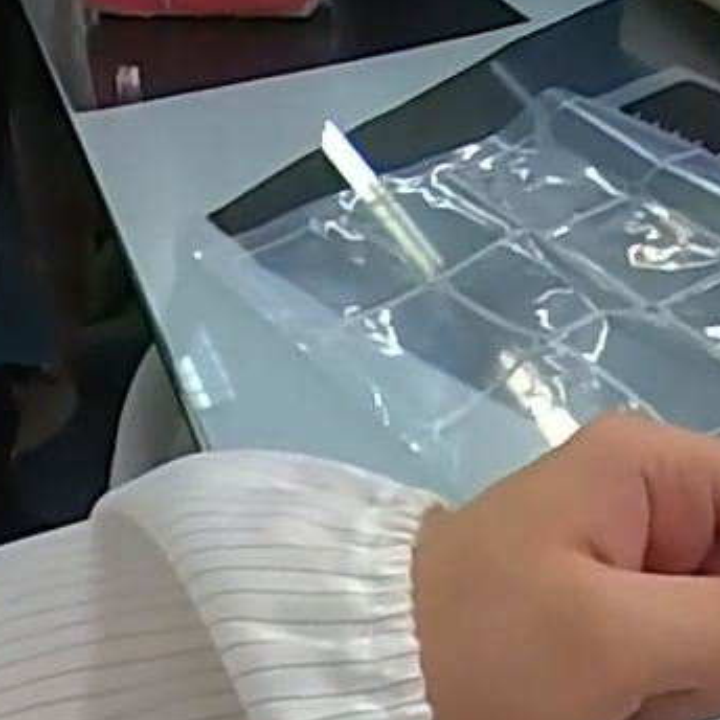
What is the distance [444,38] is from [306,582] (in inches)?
16.42

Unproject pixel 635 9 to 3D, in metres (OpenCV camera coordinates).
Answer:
(0.162, -0.206, 0.675)

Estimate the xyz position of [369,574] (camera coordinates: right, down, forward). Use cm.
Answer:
(0.2, 4.1, 23.4)

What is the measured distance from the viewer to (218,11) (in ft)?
2.045

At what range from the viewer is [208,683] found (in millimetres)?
265

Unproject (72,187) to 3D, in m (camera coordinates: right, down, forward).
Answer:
(-0.336, -0.203, 1.372)

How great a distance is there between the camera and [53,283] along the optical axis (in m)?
1.498

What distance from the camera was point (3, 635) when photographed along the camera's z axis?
11.35 inches

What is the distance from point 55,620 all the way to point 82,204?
1.168 metres

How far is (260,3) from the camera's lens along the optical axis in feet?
2.029

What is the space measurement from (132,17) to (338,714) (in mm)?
495

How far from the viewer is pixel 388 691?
219 mm

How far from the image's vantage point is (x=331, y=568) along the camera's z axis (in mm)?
234

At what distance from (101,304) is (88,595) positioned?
126.2cm

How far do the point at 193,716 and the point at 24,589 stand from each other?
0.054 m

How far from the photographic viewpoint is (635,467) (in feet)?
0.792

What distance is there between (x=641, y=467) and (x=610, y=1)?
0.464 metres

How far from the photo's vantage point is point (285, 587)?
0.231 m
